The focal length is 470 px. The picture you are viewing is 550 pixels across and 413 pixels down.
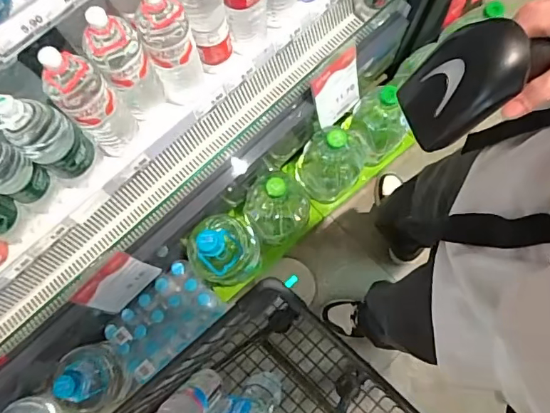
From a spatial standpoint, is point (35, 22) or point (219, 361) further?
point (219, 361)

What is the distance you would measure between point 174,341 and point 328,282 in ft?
1.549

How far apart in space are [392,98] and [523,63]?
2.772 ft

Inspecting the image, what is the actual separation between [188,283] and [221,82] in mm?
509

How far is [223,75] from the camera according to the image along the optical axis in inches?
42.95

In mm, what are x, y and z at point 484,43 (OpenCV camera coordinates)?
(150, -116, 334)

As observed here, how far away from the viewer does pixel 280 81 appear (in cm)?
117.2

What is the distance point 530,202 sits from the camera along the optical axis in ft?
1.383

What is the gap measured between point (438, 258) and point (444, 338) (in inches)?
3.41

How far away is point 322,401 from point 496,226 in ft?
1.856

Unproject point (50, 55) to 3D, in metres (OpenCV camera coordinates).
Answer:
(-0.359, -0.243, 0.750)

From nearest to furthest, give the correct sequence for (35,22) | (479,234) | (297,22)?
(479,234) → (35,22) → (297,22)

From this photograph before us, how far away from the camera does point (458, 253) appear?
1.561 feet

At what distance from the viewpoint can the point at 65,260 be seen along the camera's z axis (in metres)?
1.066

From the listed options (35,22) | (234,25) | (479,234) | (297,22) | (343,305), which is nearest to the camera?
(479,234)

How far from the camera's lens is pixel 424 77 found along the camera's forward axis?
0.365 m

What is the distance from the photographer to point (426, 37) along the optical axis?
4.403 feet

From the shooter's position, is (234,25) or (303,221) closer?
(234,25)

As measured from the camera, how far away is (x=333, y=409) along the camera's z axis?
873 millimetres

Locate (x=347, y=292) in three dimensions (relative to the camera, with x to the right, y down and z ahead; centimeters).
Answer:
(21.0, 24.9, 135.7)

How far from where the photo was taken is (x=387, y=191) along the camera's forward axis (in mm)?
1423

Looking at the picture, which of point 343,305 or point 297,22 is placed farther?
point 343,305

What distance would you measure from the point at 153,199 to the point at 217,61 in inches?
13.85
